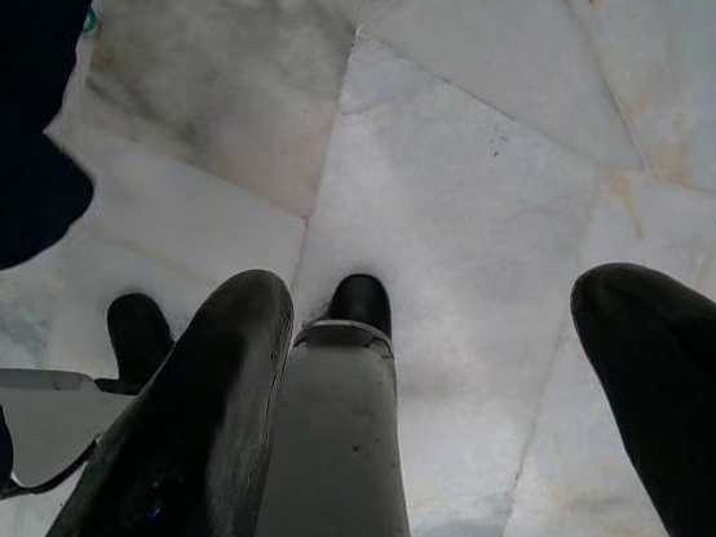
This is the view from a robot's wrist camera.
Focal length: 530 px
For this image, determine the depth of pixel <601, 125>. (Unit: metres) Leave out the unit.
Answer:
0.588
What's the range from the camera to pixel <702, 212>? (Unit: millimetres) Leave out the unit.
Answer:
597
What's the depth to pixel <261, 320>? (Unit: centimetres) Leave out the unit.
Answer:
8.1
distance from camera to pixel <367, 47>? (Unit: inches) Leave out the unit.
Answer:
23.0
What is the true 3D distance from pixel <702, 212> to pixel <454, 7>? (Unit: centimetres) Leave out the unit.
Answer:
36.7
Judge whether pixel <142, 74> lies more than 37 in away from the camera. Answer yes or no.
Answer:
No
